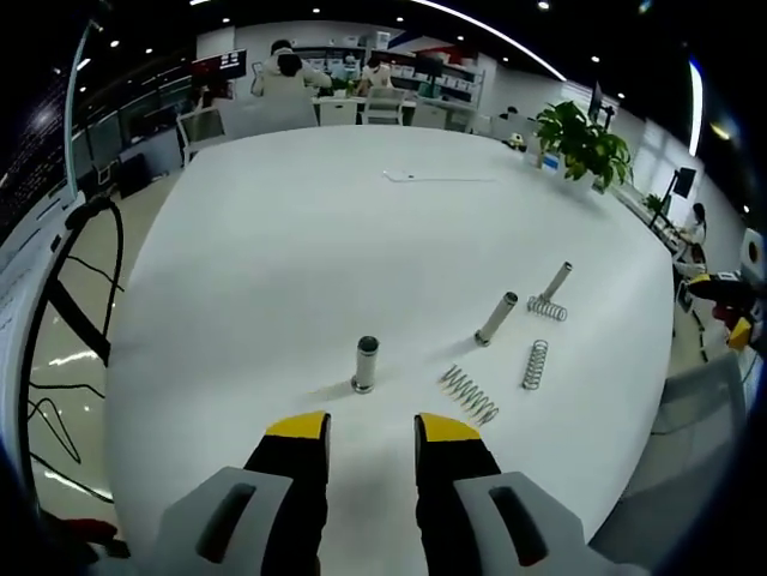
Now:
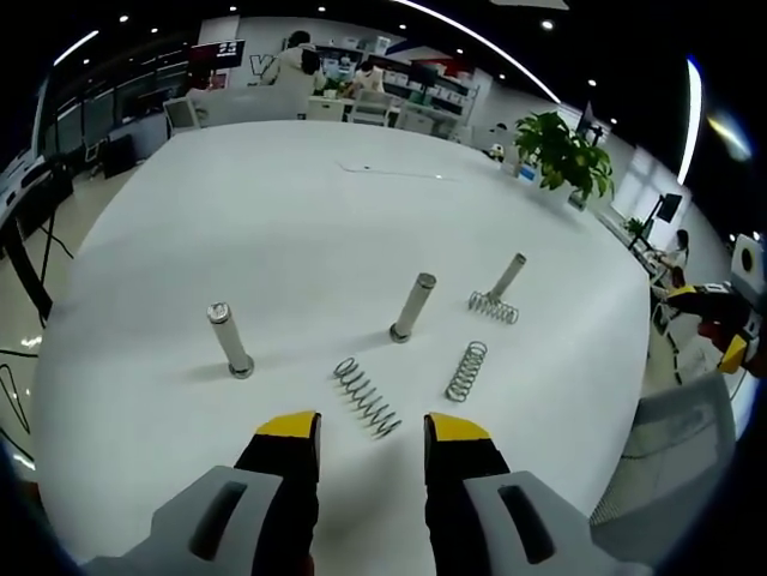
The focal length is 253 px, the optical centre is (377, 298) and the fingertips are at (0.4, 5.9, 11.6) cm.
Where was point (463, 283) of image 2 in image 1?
[517, 285]
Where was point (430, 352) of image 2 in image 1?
[506, 352]
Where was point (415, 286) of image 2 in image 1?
[500, 303]
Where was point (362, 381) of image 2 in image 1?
[465, 381]
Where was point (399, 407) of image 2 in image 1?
[493, 399]
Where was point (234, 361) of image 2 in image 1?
[363, 381]
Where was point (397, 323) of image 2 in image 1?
[481, 330]
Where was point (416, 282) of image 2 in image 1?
[502, 300]
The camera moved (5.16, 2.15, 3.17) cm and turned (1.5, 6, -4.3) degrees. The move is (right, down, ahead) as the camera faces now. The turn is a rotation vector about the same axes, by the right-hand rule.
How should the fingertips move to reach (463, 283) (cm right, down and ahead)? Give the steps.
Same point in image 1: (517, 285)
Lens distortion: too large to triangulate
Depth by eye ≈ 25.1 cm
Right of the camera ≈ 8.8 cm
Down from the camera ≈ -1.6 cm
Offset = (right, down, depth) − fingertips = (8.8, -1.6, 25.1) − (0.4, 5.9, 11.6) = (8.4, -7.5, 13.5) cm
Between the fingers? no
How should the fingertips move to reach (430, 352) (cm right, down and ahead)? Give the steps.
Same point in image 1: (506, 352)
Lens distortion: too large to triangulate
Depth by eye ≈ 18.4 cm
Right of the camera ≈ 4.0 cm
Down from the camera ≈ 4.0 cm
Offset = (right, down, depth) − fingertips = (4.0, 4.0, 18.4) − (0.4, 5.9, 11.6) = (3.6, -1.9, 6.8) cm
Between the fingers? no
